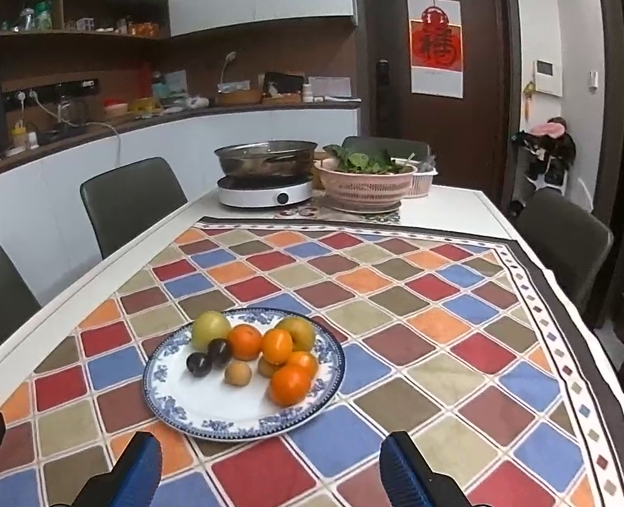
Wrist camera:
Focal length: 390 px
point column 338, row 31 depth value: 80.0 in
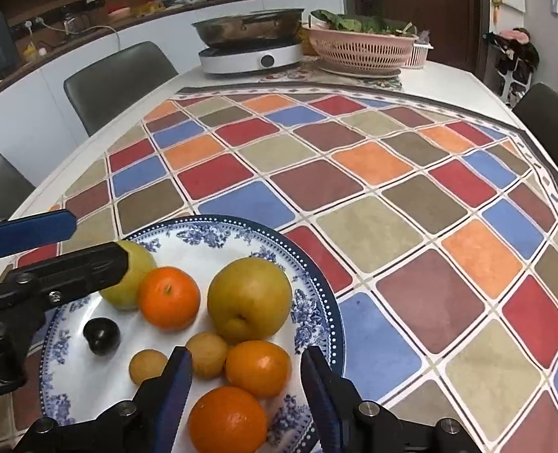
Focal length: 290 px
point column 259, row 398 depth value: 4.9 in
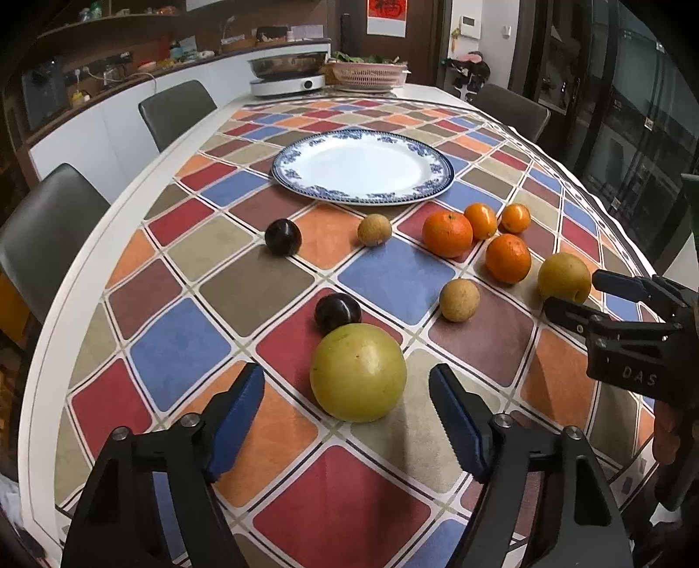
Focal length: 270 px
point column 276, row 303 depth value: 7.1 in
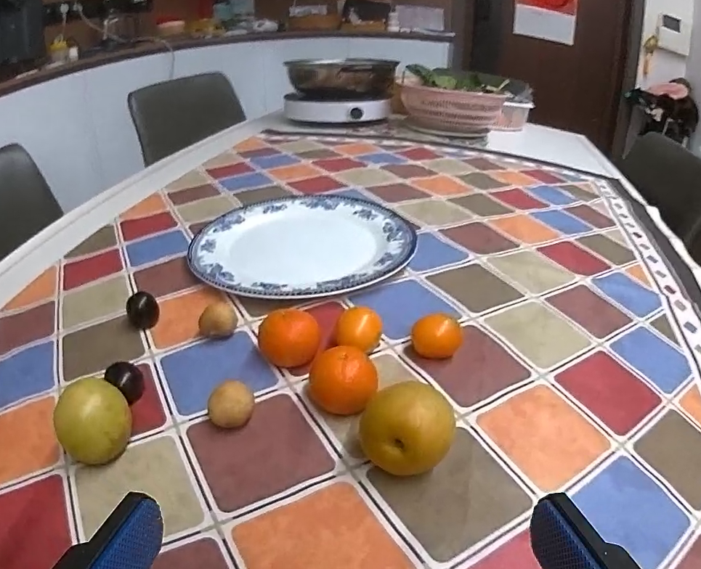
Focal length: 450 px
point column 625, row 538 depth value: 7.0 in
